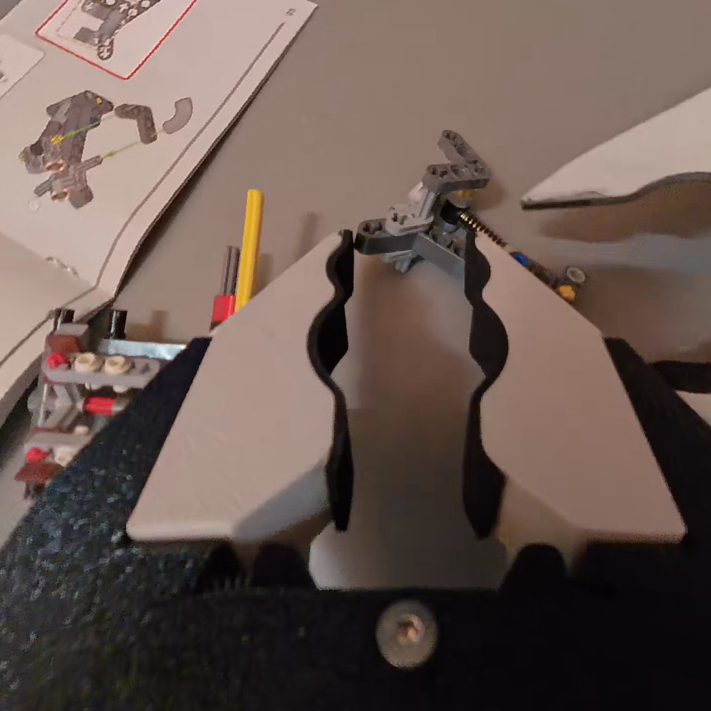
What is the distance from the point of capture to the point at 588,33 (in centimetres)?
16.8

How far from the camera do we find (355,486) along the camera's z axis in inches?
6.38

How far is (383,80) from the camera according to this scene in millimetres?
177

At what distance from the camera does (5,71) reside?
0.625ft

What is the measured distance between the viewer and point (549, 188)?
11.5 cm

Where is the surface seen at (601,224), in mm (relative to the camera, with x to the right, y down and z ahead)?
(86, -46, 160)

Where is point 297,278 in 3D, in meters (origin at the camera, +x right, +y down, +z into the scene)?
(-0.012, -0.018, 0.113)

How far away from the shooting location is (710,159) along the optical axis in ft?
0.30

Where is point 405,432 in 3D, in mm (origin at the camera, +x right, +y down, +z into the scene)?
(17, 23, 162)

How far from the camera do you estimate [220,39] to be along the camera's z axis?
18.6 cm

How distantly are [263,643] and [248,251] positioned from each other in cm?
10.8

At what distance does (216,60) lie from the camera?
0.18 meters

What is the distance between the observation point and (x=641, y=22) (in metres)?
0.17

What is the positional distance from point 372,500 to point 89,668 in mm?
109
